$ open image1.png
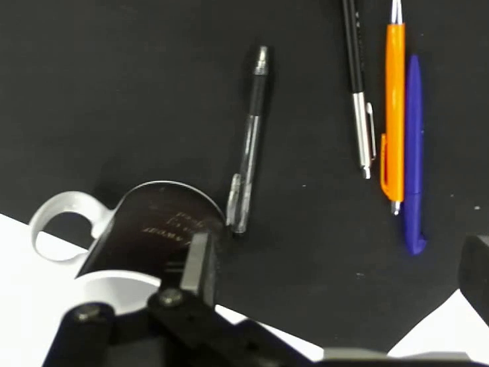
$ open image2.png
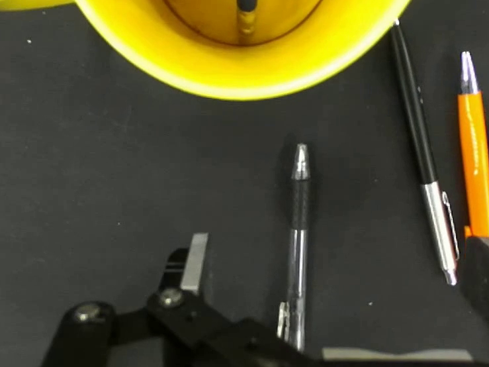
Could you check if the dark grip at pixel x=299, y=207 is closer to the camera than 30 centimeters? yep
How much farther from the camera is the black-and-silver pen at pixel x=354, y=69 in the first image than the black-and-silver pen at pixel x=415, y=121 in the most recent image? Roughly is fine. 7 centimeters
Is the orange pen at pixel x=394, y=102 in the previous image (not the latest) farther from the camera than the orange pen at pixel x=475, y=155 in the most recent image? yep
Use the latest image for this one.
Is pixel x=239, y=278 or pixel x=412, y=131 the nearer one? pixel x=412, y=131
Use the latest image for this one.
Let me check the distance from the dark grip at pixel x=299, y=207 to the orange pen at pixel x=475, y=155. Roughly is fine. 8 centimeters
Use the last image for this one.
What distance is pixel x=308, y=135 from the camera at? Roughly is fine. 21 centimeters
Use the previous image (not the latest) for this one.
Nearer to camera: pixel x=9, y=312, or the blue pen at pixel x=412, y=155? the blue pen at pixel x=412, y=155
